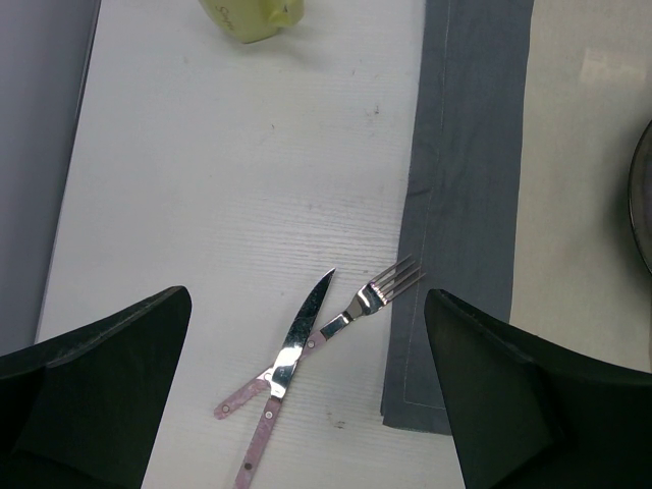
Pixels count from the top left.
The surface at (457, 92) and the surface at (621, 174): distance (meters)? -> Best guess: 0.153 m.
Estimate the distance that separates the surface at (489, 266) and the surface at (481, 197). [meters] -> Somewhere around 0.059 m.
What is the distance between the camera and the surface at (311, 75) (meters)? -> It's 0.369 m away.
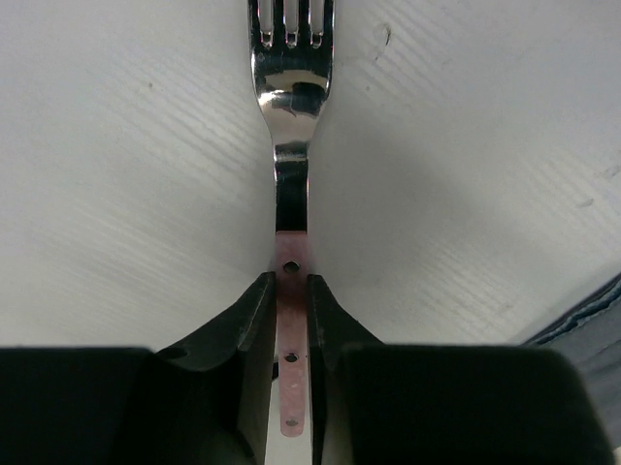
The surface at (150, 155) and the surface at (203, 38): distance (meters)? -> Best guess: 0.043 m.
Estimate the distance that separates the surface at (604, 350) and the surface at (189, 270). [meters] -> Somewhere around 0.184 m.
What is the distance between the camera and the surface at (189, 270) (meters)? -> It's 0.155 m away.
